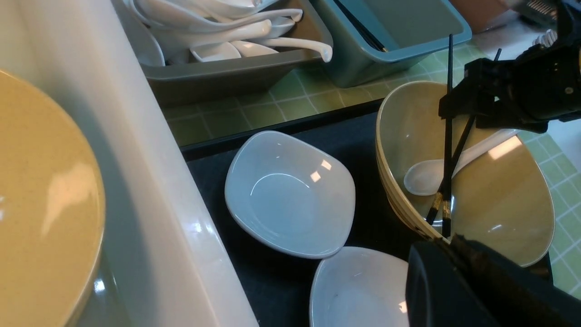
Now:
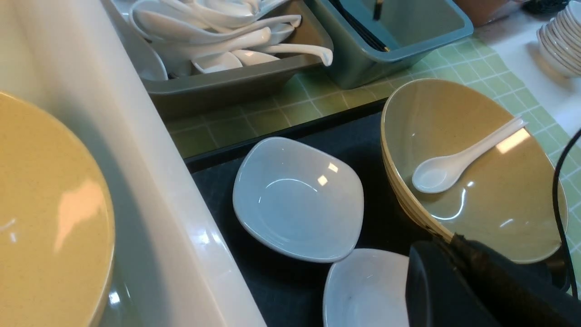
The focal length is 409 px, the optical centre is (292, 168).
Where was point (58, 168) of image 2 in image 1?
[50, 149]
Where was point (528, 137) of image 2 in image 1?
[519, 145]
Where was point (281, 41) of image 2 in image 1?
[281, 34]
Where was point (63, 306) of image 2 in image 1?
[48, 288]
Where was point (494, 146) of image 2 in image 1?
[486, 152]
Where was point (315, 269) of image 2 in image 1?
[304, 265]
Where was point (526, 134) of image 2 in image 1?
[518, 142]
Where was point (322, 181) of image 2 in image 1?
[315, 178]
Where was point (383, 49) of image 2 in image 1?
[381, 49]
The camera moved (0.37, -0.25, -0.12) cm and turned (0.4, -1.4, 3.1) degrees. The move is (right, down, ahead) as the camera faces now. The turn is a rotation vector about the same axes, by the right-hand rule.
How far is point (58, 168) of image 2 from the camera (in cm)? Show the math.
Same point in image 1: (50, 149)
Lens distortion: small
Without the rotation = (50, 149) rotated by (-0.4, 1.4, -3.1) degrees = (63, 165)
Disparity in x = 63 - 58 = 5 px, too small to triangulate
Depth ≈ 26.6 cm
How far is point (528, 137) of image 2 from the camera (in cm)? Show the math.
Same point in image 1: (519, 145)
Lens distortion: small
Without the rotation = (519, 145) rotated by (-0.4, 1.4, -3.1) degrees = (531, 135)
Disparity in x = 531 - 528 = 3 px, too small to triangulate
Depth ≈ 45.7 cm
